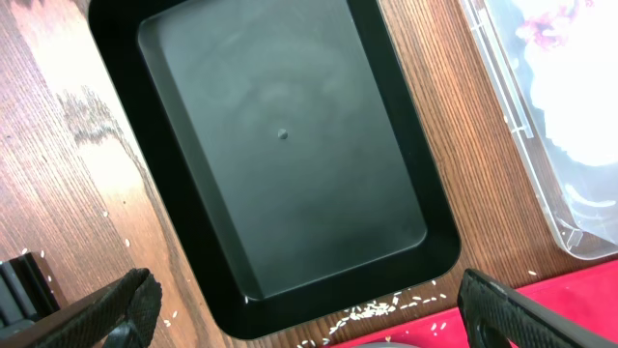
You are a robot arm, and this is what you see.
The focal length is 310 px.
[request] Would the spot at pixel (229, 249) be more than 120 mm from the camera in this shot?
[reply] yes
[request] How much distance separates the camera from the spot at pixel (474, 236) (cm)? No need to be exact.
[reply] 26 cm
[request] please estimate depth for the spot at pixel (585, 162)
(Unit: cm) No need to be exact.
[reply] 24 cm
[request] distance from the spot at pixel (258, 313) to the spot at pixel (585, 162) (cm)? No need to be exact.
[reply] 28 cm
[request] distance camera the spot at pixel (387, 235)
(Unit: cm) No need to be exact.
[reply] 26 cm
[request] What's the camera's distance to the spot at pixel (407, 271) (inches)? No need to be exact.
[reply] 9 in
